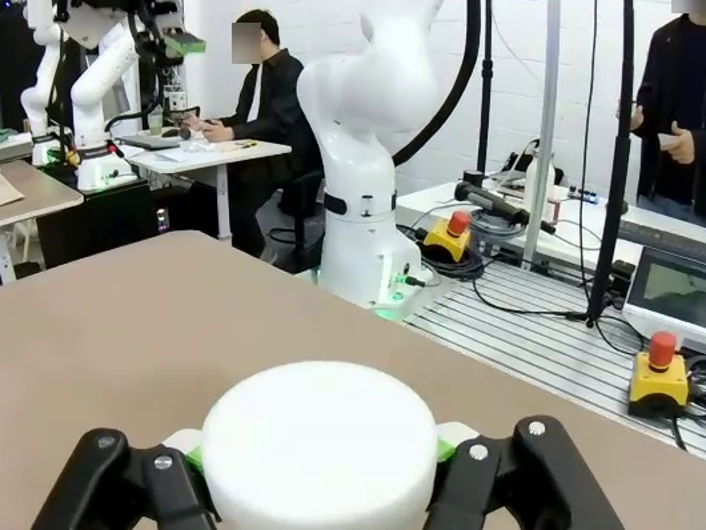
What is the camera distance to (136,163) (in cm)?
169.4

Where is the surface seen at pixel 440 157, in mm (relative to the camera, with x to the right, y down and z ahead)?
(551, -668, 2935)

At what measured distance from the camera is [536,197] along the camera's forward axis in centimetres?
89.3

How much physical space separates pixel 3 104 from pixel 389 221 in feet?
14.586

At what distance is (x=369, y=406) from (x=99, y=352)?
0.401m

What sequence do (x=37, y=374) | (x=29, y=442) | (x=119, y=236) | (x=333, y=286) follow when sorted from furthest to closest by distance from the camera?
(x=119, y=236) → (x=333, y=286) → (x=37, y=374) → (x=29, y=442)

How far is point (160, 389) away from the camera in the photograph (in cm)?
38.2

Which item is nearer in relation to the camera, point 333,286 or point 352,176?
point 352,176

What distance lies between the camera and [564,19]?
2112mm

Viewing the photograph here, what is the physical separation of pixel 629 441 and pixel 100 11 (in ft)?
1.938

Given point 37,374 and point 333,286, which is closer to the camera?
point 37,374

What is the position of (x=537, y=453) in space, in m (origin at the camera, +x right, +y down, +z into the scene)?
(0.046, 0.046, 0.106)

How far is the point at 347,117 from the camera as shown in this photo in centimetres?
67.6

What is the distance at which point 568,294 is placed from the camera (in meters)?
0.850

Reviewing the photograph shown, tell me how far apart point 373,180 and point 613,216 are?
0.354 meters

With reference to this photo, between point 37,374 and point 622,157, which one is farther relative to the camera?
point 622,157

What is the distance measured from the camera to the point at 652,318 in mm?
661

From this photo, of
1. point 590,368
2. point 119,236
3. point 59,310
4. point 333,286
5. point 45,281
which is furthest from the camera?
point 119,236

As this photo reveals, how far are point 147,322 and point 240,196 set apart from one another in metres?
2.036

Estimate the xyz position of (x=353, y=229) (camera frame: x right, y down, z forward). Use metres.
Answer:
(0.001, -0.054, 0.732)

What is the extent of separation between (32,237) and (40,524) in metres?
3.313

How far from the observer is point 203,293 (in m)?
0.543

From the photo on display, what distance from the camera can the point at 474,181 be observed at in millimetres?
1220
